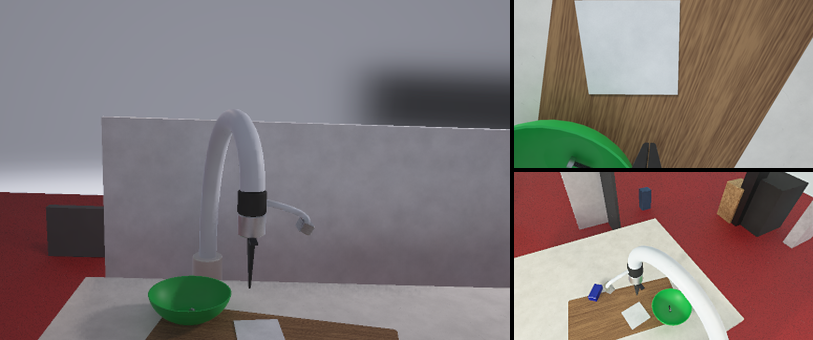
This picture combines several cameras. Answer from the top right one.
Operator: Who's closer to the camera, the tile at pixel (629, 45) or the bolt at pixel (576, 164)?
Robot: The tile
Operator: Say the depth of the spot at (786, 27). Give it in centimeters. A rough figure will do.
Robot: Around 25 centimeters
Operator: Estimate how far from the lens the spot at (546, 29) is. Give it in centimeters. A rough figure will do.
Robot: Around 25 centimeters
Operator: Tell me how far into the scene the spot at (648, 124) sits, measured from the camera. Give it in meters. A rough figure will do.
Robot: Around 0.30 meters
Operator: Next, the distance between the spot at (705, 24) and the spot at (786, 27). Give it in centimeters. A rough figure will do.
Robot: Around 8 centimeters
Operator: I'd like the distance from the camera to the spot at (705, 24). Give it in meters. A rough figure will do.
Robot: Around 0.25 meters
